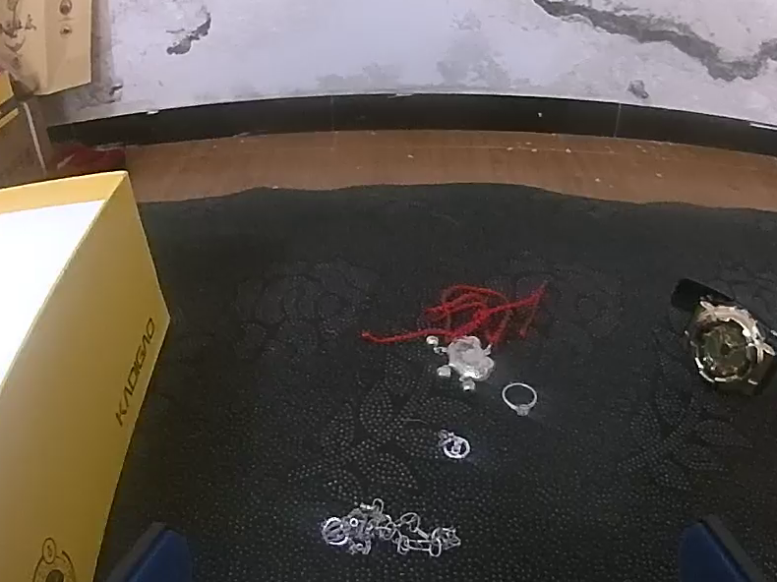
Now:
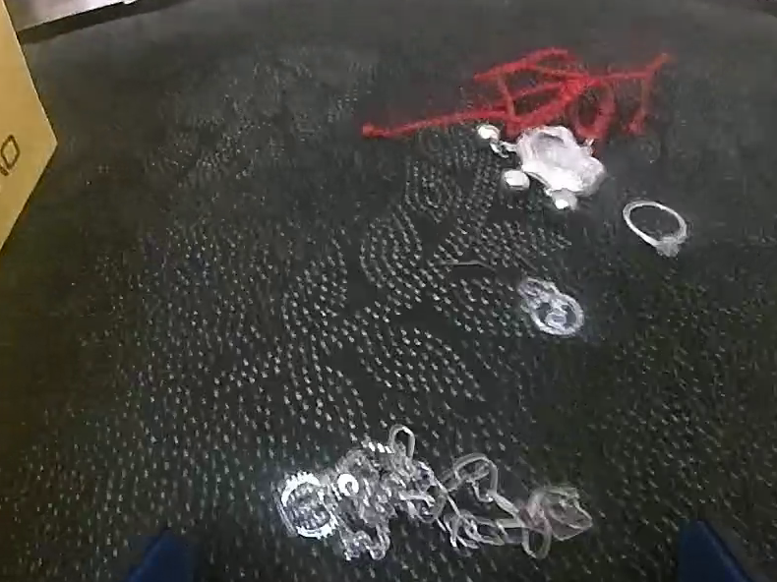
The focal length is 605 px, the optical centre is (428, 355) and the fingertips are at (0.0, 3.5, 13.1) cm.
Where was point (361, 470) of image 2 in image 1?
[359, 516]
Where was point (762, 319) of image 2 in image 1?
[572, 451]
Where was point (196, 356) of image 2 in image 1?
[278, 462]
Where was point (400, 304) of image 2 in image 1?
[380, 440]
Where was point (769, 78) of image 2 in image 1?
[636, 274]
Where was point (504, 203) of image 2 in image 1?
[437, 385]
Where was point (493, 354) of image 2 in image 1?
[423, 467]
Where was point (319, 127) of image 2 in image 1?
[337, 329]
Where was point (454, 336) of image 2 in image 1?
[405, 458]
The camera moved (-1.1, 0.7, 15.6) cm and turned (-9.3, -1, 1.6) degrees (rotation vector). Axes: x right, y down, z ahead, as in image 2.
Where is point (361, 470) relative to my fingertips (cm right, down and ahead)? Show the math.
In image 1: (359, 516)
Lens distortion: too large to triangulate
Depth ≈ 12.4 cm
Right of the camera = (x - centre x) × depth / focal length = (361 - 428) × 12.4 / 605 = -1.4 cm
Down from the camera = (y - centre y) × depth / focal length = (470 - 355) × 12.4 / 605 = 2.4 cm
Offset = (right, down, depth) - fingertips = (-1.4, 2.4, 12.4) - (0.0, 3.5, 13.1) = (-1.4, -1.1, -0.7) cm
Between the fingers? maybe
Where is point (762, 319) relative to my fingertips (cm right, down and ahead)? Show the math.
In image 1: (572, 451)
Lens distortion: too large to triangulate
Depth ≈ 14.7 cm
Right of the camera ≈ 9.1 cm
Down from the camera ≈ -1.0 cm
Offset = (right, down, depth) - fingertips = (9.1, -1.0, 14.7) - (0.0, 3.5, 13.1) = (9.1, -4.5, 1.6) cm
Between the fingers? no
